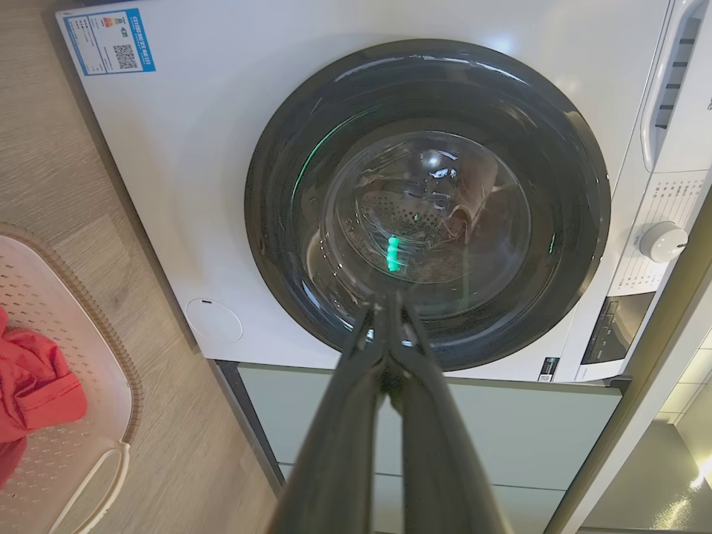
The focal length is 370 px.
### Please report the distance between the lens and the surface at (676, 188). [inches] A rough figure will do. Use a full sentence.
Along the camera's viewing axis, the surface at (676, 188) is 15in out.

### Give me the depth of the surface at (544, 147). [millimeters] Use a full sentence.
The camera sees the surface at (544, 147) at a depth of 377mm.

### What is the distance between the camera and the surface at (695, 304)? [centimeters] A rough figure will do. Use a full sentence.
The surface at (695, 304) sits 44cm from the camera.

